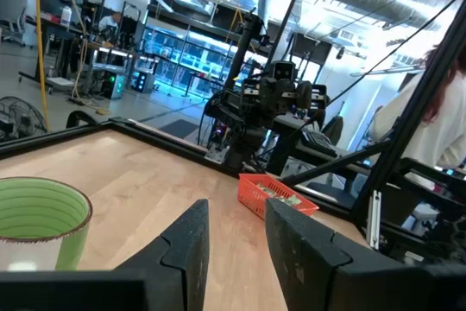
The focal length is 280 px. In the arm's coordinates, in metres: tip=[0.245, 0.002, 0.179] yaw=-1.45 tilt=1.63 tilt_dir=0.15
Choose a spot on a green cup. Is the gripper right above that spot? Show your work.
Green cup: at (23, 215)
Where the gripper would land: below the picture
Gap right in the picture ≈ -0.140 m
Gap up in the picture ≈ 0.116 m
Picture right, in the arm's axes = (cos(yaw), sin(yaw)) = (cos(-1.45), sin(-1.45)) = (0.121, -0.993)
Picture up, in the arm's axes = (-sin(yaw), cos(yaw)) = (0.993, 0.121)
Move = gap right × picture right + gap up × picture up = -0.140 × (0.121, -0.993) + 0.116 × (0.993, 0.121) = (0.098, 0.153) m
Goal = tip + move = (0.245, 0.002) + (0.098, 0.153) = (0.343, 0.155) m
Length of the move = √(0.098² + 0.153²) = 0.182 m
Lined up (within 0.02 m)? 0.182 ≥ 0.02, so no
